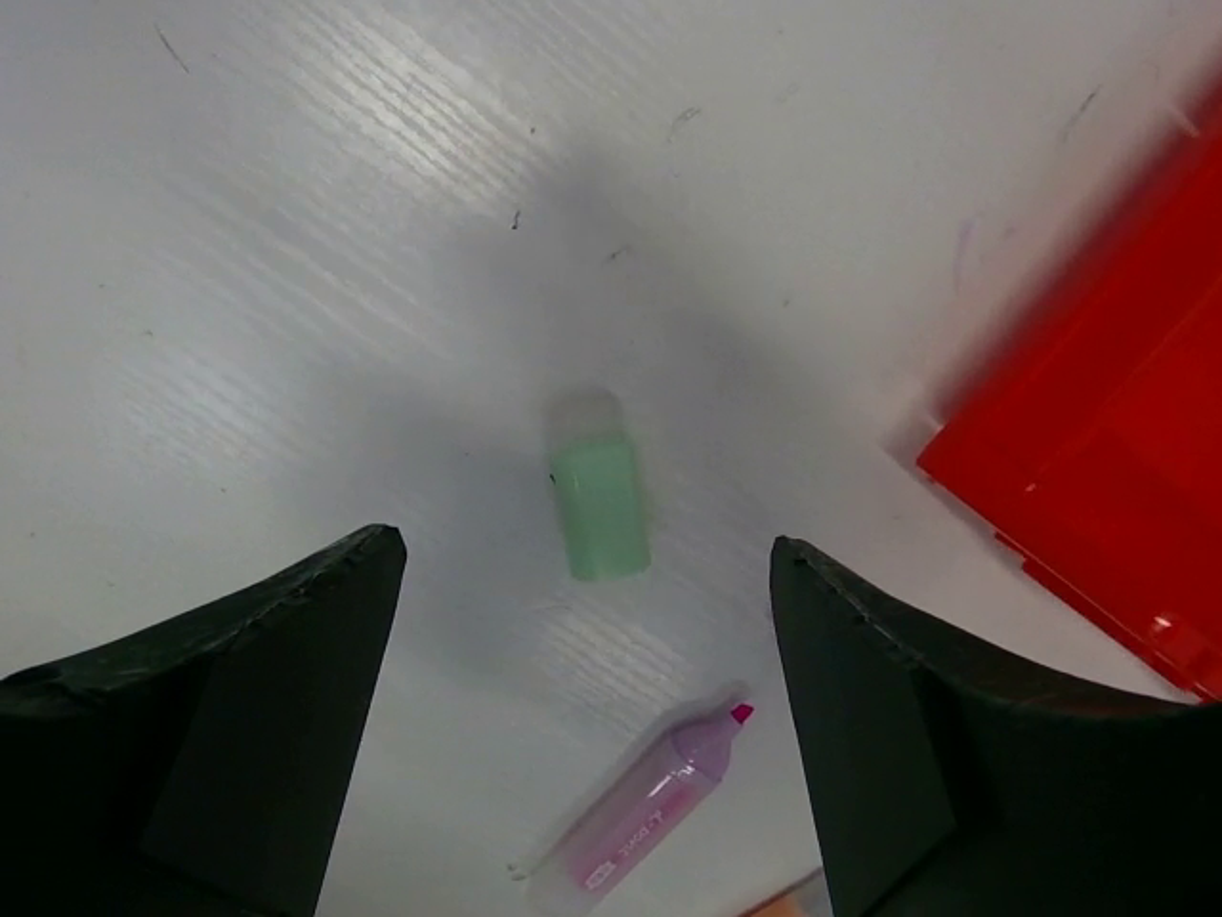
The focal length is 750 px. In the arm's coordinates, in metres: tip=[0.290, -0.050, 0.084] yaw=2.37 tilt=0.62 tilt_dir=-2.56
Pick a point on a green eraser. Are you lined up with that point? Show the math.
Green eraser: at (596, 476)
Spot straight below the gripper: (556, 463)
Offset right in the picture ≈ 0.011 m
Offset up in the picture ≈ -0.003 m
Picture right, in the arm's axes = (cos(yaw), sin(yaw)) = (cos(2.37), sin(2.37)) = (-0.717, 0.697)
Picture up, in the arm's axes = (-sin(yaw), cos(yaw)) = (-0.697, -0.717)
Move = offset right * picture right + offset up * picture up = 0.011 * (-0.717, 0.697) + (-0.003) * (-0.697, -0.717) = (-0.006, 0.010) m
Goal = tip + move = (0.290, -0.050) + (-0.006, 0.010) = (0.284, -0.040) m
Distance to move = sqrt((-0.006)^2 + 0.010^2) = 0.012 m
Lined up (within 0.02 m)? 0.012 < 0.02, so yes
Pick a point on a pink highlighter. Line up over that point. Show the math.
Pink highlighter: at (680, 768)
Spot straight below the gripper: (556, 463)
Offset right in the picture ≈ 0.041 m
Offset up in the picture ≈ -0.108 m
Picture right, in the arm's axes = (cos(yaw), sin(yaw)) = (cos(2.37), sin(2.37)) = (-0.717, 0.697)
Picture up, in the arm's axes = (-sin(yaw), cos(yaw)) = (-0.697, -0.717)
Move = offset right * picture right + offset up * picture up = 0.041 * (-0.717, 0.697) + (-0.108) * (-0.697, -0.717) = (0.046, 0.106) m
Goal = tip + move = (0.290, -0.050) + (0.046, 0.106) = (0.336, 0.056) m
Distance to move = sqrt(0.046^2 + 0.106^2) = 0.116 m
Lined up already (within 0.02 m)? 0.116 >= 0.02, so no
